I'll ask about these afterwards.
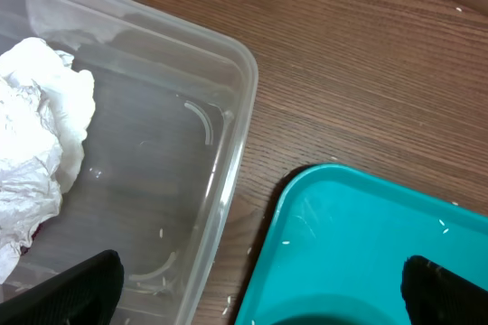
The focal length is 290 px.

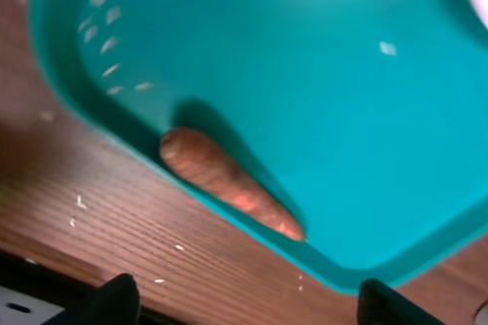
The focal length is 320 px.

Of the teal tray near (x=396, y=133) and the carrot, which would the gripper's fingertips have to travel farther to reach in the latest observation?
the teal tray

